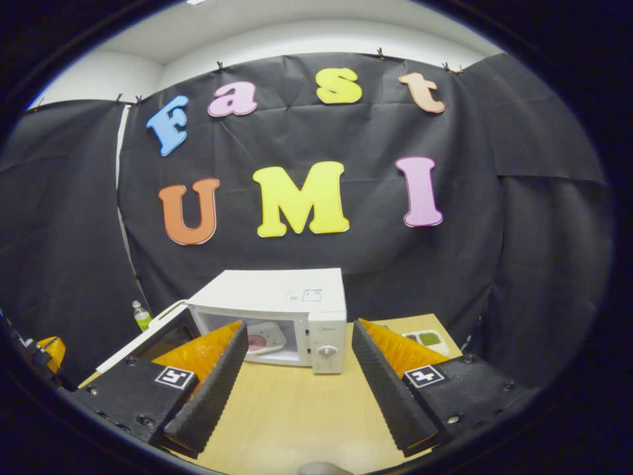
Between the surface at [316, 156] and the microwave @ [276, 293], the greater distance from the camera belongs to the surface at [316, 156].
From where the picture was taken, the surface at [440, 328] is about 59.6 centimeters away.
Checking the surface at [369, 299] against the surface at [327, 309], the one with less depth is the surface at [327, 309].
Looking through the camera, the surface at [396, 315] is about 84.0 centimeters away.
